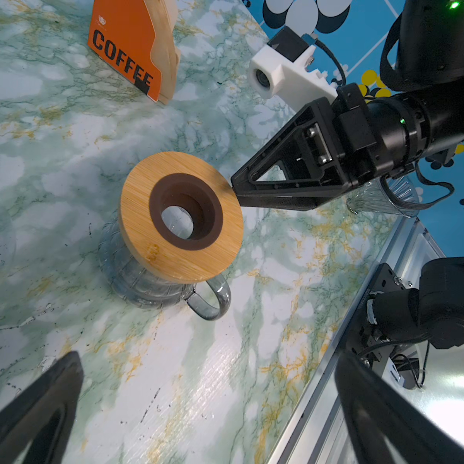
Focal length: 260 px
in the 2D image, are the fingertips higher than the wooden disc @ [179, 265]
No.
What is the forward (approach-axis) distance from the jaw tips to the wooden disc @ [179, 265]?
The wooden disc @ [179, 265]: 3 in.
